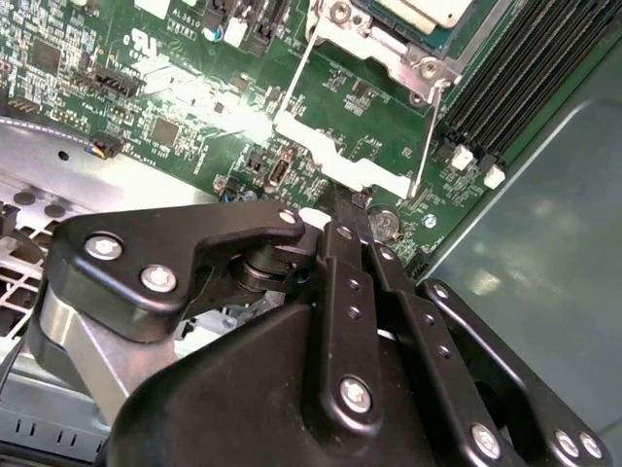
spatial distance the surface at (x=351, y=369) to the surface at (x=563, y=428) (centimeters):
5.4
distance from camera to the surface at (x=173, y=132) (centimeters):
19.0
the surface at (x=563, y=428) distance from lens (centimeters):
8.3
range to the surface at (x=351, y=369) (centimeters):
6.7
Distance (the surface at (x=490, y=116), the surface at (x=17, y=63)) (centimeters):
22.1
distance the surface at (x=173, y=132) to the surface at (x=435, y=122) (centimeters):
12.9
